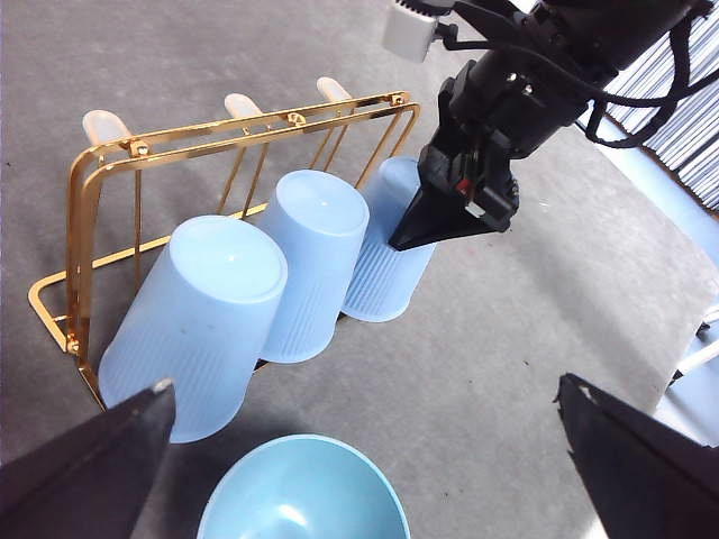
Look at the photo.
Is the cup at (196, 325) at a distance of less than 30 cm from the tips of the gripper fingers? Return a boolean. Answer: True
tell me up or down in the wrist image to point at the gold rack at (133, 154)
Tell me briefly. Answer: Camera frame says up.
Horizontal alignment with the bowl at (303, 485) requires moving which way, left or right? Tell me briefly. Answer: Left!
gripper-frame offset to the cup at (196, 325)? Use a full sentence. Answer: It's 7.5 cm to the left, 2.8 cm down and 9.3 cm forward in the gripper's frame.
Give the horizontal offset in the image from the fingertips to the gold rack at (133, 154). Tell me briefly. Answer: Around 10.0 cm to the left.
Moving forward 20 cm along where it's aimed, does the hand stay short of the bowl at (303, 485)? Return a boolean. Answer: False
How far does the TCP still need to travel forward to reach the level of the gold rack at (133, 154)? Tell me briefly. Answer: Still 11.4 cm.
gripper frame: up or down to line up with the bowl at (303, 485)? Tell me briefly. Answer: Move down.
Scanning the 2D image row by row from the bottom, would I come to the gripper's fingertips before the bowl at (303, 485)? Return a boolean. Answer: False.
